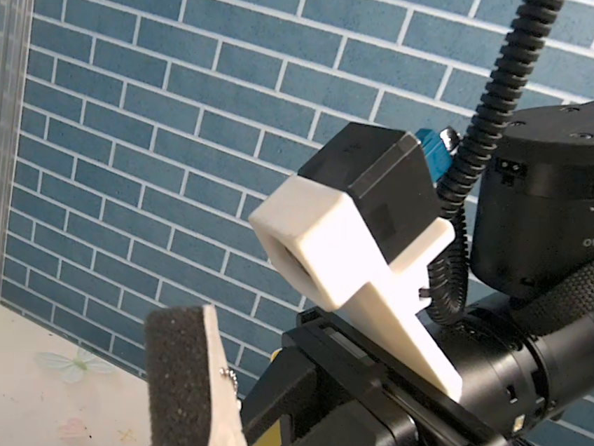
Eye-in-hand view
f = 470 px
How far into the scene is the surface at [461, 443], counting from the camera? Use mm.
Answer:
around 148 mm
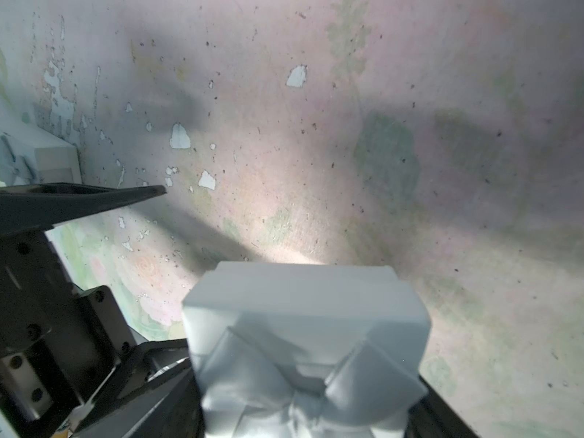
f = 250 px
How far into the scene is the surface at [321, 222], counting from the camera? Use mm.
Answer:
around 157 mm
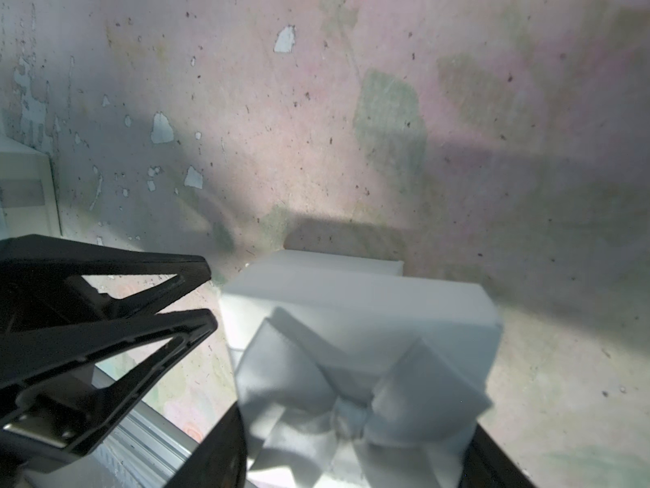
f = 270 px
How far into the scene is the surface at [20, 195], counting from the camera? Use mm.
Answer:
around 234 mm
